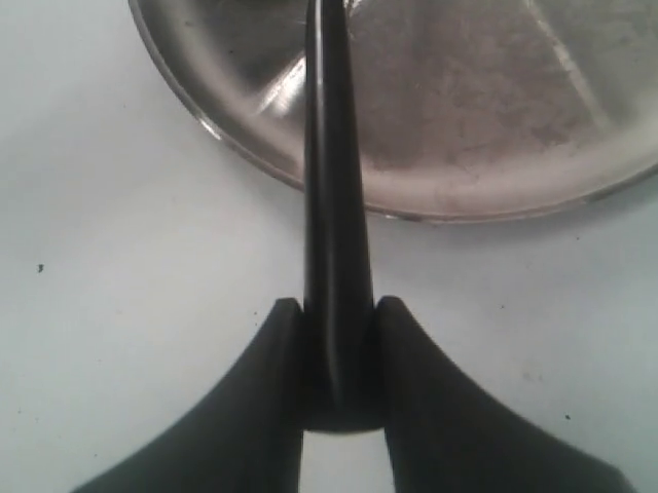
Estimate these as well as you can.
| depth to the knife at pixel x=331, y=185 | 128 millimeters |
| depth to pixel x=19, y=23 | 239 millimeters |
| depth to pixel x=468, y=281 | 191 millimeters |
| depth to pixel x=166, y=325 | 198 millimeters |
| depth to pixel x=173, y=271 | 203 millimeters |
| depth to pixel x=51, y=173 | 219 millimeters |
